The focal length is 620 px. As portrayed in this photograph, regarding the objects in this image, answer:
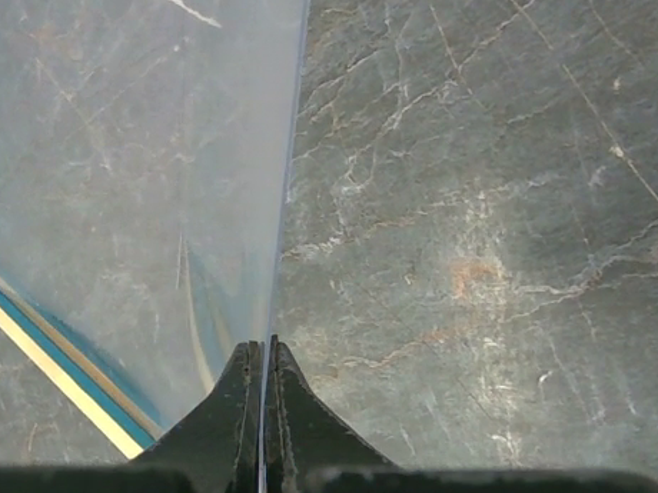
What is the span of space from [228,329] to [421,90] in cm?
13.4

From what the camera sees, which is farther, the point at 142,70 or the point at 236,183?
the point at 142,70

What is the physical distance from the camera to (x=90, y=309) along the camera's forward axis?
13.29 inches

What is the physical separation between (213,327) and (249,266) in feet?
0.131

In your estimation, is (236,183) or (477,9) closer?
(477,9)

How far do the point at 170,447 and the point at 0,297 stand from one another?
1.159 feet

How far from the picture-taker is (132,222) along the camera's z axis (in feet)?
0.980

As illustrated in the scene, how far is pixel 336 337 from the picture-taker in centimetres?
23.4

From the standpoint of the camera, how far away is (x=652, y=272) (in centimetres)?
16.8

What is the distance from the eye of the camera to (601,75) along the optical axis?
167 mm

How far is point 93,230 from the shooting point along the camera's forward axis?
0.322 m

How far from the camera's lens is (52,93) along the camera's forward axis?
12.66 inches

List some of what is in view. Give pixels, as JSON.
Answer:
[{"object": "clear pane", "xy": [112, 155]}]

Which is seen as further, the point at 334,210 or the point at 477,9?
the point at 334,210

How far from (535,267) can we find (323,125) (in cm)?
8.6

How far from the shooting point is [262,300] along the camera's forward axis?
0.255 meters

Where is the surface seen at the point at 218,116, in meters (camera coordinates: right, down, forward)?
(-0.045, -0.052, 0.251)

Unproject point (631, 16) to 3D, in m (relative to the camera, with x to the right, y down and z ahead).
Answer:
(0.073, -0.056, 0.161)
